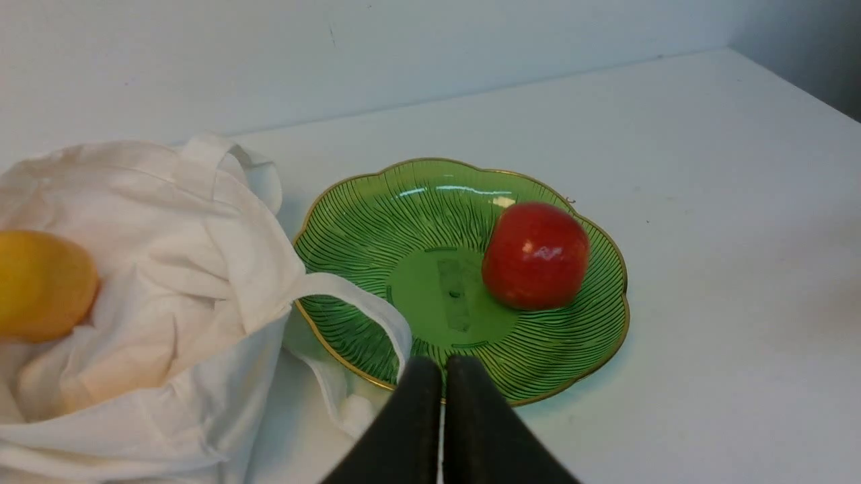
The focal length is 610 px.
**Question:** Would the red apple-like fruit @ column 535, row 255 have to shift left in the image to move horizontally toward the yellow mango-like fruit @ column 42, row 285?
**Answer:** yes

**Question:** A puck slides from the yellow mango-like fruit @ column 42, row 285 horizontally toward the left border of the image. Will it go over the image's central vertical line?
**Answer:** no

